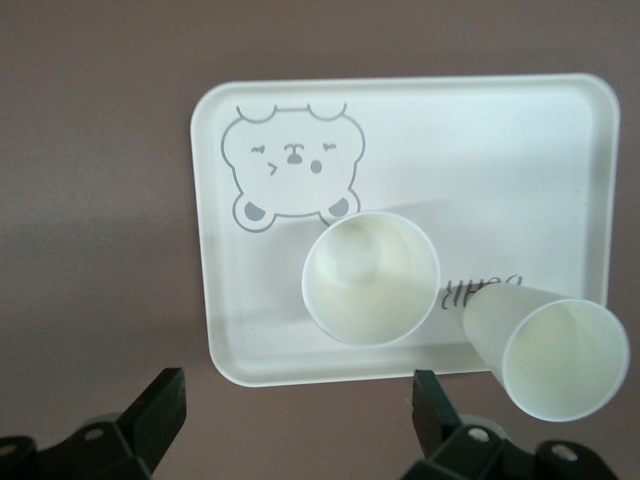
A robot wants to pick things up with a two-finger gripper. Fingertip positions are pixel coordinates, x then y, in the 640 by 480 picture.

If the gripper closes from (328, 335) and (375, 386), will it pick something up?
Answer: No

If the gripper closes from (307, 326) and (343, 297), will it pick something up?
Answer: Yes

